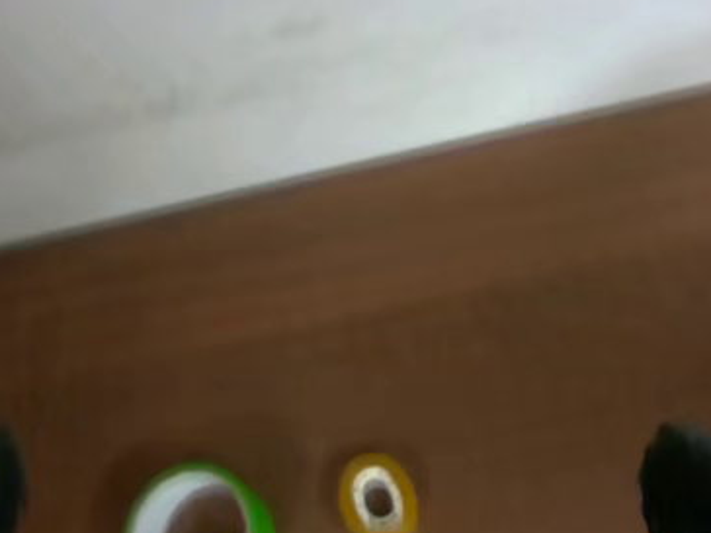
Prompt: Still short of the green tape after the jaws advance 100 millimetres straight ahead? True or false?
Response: True

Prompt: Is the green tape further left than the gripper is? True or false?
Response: True

